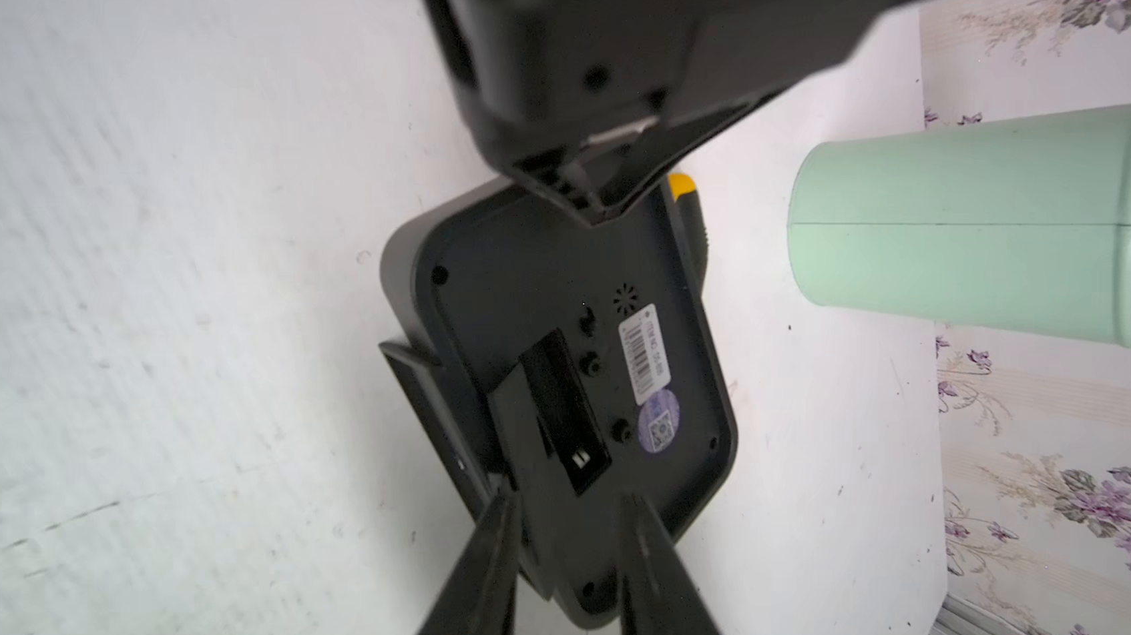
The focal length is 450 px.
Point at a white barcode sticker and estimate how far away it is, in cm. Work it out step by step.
Location: (639, 330)
Endpoints: (635, 313), (654, 392)
Span in pixels = √((654 − 635)² + (392 − 313)²) = 81 px
Physical span ≈ 3.1 cm
Distance from the camera = focal length × physical span ÷ span in pixels = 450 × 3.1 ÷ 81 = 17.2 cm
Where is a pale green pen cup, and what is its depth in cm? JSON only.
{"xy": [1027, 225], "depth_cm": 20.0}
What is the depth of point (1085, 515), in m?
0.461
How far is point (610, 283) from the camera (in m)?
0.157
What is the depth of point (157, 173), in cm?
11.5
